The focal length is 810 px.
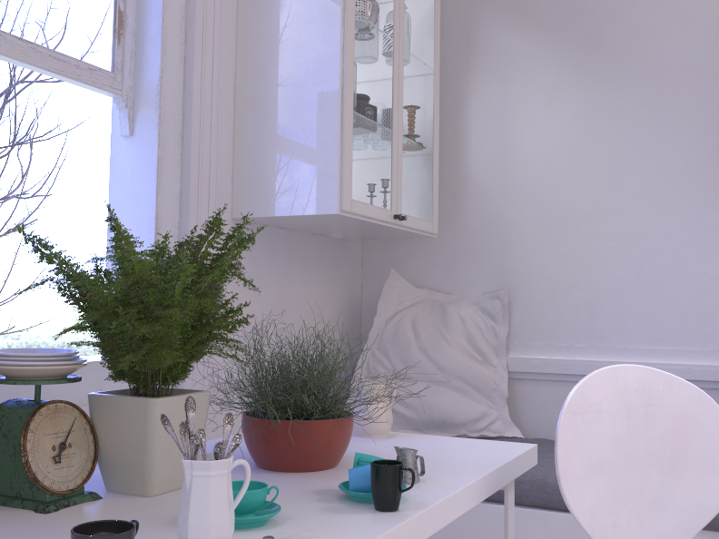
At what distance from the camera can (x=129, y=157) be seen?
237cm

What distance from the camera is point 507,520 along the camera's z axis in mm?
1919

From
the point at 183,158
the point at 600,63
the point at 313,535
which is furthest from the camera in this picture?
the point at 600,63

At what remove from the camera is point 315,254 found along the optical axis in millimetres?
3069

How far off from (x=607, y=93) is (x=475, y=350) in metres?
1.10

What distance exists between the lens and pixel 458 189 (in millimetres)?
3246

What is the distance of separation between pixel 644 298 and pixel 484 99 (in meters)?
1.00

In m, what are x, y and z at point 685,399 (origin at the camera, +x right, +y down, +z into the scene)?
(0.69, 0.28, 1.69)

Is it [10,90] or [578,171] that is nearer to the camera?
[578,171]

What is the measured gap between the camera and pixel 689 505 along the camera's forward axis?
1.66 meters

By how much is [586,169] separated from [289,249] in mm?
1158

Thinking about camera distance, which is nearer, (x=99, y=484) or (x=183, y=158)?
(x=99, y=484)

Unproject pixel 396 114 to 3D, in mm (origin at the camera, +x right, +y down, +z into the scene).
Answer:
(128, -537, 2780)

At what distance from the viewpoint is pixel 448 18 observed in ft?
10.8

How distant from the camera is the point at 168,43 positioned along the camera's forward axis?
2368mm

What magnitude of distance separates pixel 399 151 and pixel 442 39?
2.52 feet

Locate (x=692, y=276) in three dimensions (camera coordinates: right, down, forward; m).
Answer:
(1.18, 0.02, 2.83)

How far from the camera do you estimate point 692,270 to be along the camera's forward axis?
9.31ft

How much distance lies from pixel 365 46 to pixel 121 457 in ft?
5.28

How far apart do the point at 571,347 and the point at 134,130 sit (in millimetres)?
1736

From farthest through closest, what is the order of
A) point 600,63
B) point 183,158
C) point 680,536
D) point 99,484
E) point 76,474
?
1. point 600,63
2. point 183,158
3. point 680,536
4. point 99,484
5. point 76,474

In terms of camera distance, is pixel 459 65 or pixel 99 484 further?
pixel 459 65

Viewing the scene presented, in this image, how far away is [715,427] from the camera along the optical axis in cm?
168
